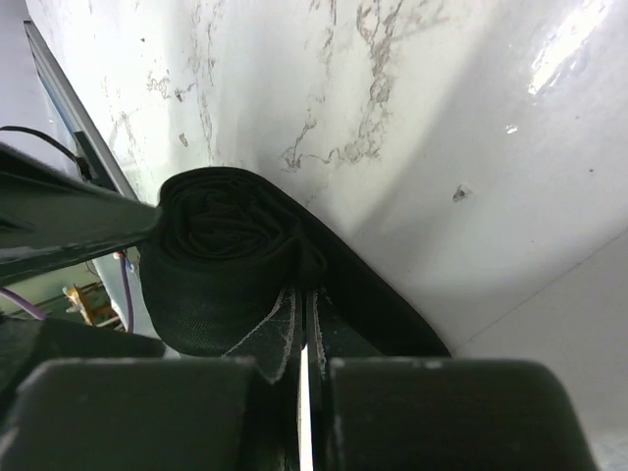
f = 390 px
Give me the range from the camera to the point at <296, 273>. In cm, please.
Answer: Roughly 13.6 cm.
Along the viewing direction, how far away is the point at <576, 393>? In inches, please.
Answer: I'd estimate 3.3 in.
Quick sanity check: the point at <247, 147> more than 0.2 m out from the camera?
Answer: no
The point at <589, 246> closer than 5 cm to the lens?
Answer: no
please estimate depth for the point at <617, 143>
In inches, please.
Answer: Looks like 2.5 in.
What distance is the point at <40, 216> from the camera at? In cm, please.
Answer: It's 11.4 cm away.
